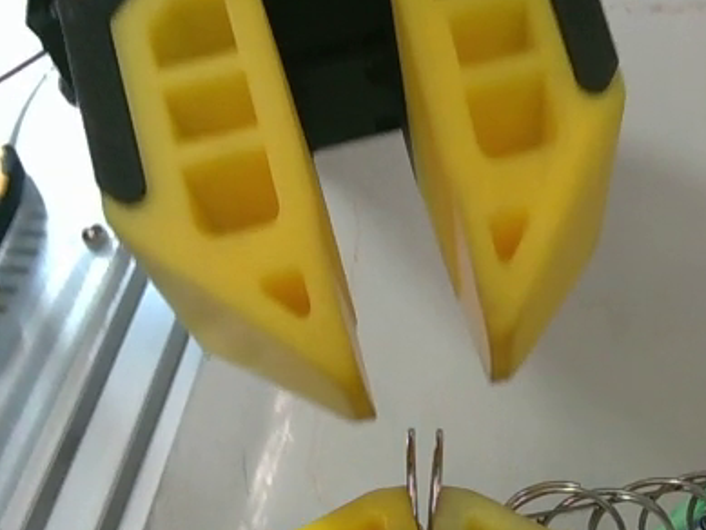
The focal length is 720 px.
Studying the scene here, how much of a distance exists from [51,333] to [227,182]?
10.29 inches

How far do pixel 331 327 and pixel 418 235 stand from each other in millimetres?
243

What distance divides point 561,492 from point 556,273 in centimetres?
18.0

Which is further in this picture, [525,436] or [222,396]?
[222,396]

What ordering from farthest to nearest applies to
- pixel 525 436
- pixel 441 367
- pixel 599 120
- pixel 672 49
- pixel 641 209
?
pixel 672 49 > pixel 641 209 > pixel 441 367 > pixel 525 436 > pixel 599 120

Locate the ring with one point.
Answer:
[436, 476]

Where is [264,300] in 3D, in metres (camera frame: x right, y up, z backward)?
(-0.010, -0.004, -0.086)

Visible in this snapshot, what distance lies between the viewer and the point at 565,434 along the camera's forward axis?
259 millimetres

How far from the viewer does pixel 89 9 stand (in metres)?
0.102

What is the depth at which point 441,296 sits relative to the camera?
0.304 metres

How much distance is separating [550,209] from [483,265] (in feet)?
0.036

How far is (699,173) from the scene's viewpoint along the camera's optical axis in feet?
1.044

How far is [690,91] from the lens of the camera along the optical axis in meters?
0.349

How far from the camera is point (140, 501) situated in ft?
0.900

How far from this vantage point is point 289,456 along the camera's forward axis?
0.897ft

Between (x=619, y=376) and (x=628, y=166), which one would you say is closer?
(x=619, y=376)

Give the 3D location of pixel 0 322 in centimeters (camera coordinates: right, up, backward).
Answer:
(-15.7, -2.6, -33.3)

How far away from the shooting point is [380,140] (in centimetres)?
36.6
